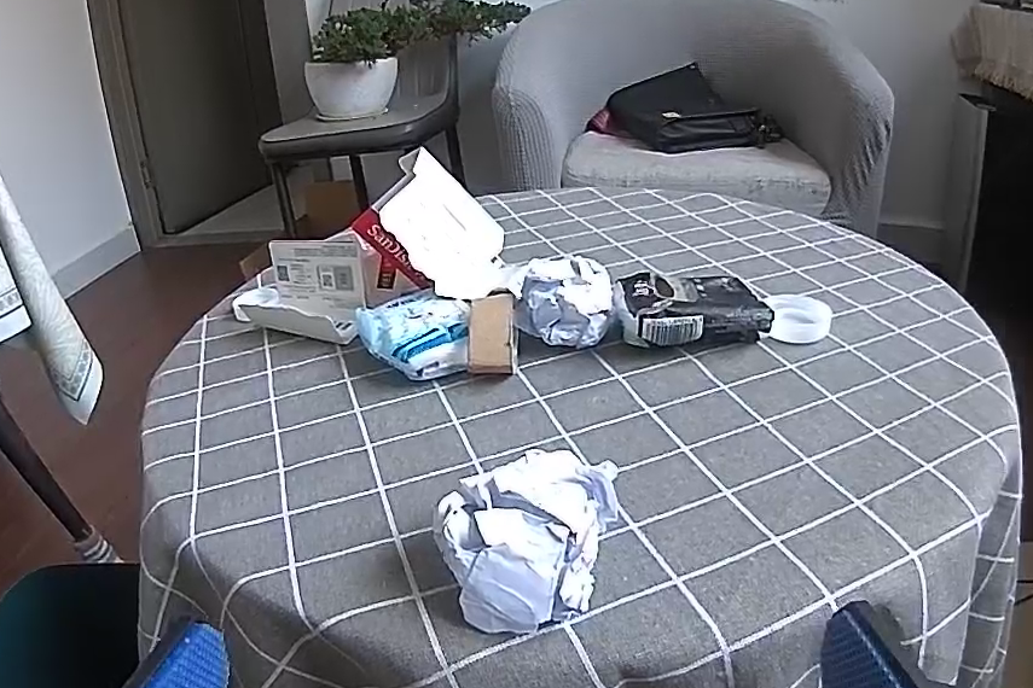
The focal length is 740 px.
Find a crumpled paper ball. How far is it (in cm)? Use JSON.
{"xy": [529, 544], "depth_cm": 21.8}
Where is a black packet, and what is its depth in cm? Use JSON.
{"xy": [692, 307], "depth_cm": 34.9}
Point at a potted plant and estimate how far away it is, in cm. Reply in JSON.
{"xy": [353, 64], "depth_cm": 149.4}
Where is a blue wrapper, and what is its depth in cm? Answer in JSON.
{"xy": [418, 336], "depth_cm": 35.8}
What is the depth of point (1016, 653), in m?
0.720
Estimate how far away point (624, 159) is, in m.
1.294
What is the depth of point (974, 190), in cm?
137.1
